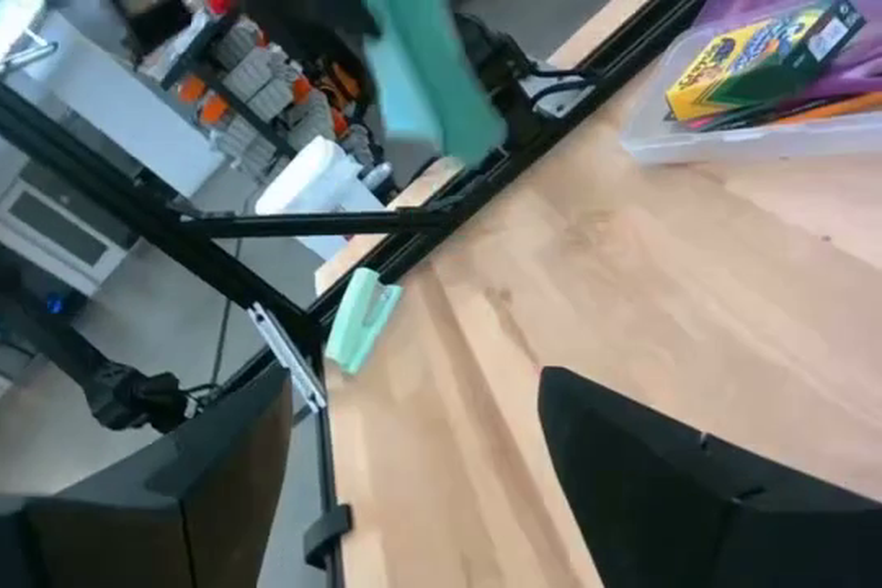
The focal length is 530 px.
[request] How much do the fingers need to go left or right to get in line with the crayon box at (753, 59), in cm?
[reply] My estimate is 27.5 centimeters right.
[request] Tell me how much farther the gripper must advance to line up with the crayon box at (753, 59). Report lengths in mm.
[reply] Looks like 325 millimeters.
